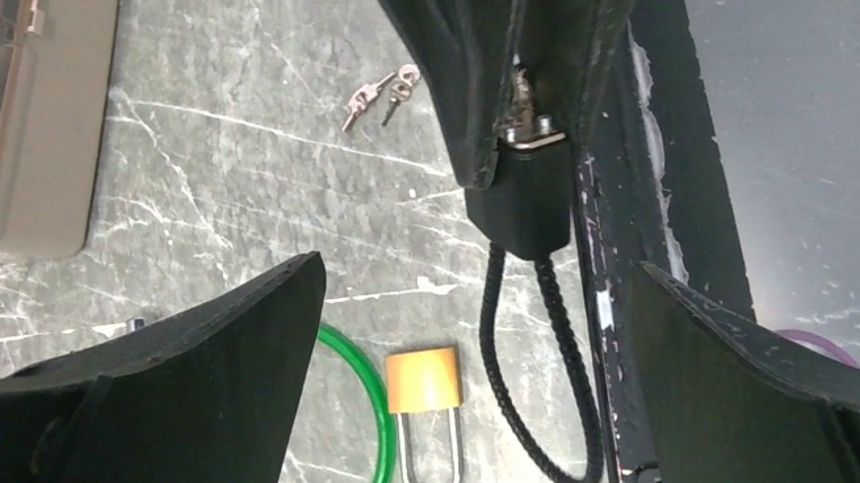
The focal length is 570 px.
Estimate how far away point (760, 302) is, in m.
0.43
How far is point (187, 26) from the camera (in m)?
0.57
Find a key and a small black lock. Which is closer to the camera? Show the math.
Key: at (366, 95), depth ≈ 52.0 cm
Small black lock: at (517, 210), depth ≈ 14.0 cm
Comparison: 14.0 < 52.0
Closer to the camera: small black lock
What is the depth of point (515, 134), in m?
0.13
